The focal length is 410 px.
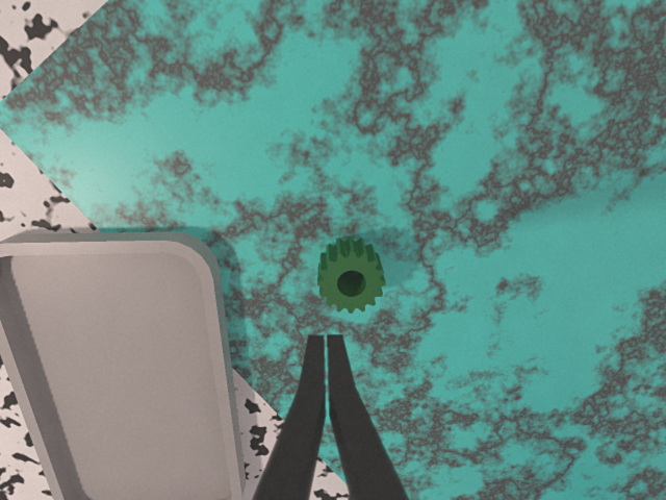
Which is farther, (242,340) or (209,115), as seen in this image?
(242,340)

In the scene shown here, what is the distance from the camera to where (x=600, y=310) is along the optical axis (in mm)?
227

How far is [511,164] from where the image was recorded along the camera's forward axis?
0.197 m

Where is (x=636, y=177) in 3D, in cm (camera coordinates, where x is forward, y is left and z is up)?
(20.0, -14.8, 3.5)

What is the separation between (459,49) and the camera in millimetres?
179

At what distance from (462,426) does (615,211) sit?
151 millimetres

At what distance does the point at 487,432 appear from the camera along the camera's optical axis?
258 mm

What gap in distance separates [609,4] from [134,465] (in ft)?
1.151

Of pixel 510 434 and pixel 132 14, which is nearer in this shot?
pixel 132 14

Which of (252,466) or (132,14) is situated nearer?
(132,14)

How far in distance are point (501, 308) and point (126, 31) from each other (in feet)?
0.738

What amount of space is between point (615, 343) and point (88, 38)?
308 mm

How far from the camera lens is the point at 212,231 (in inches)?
8.17

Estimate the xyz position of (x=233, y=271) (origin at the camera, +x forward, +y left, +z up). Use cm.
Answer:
(21.5, 5.2, -1.1)

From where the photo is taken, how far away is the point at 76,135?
0.622 ft

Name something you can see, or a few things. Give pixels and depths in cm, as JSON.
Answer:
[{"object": "tray", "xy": [122, 365], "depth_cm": 23.2}, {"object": "gear", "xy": [353, 285], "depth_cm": 20.7}]

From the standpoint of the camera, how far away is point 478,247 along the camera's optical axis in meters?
0.212

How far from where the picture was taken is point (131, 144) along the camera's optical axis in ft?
0.628
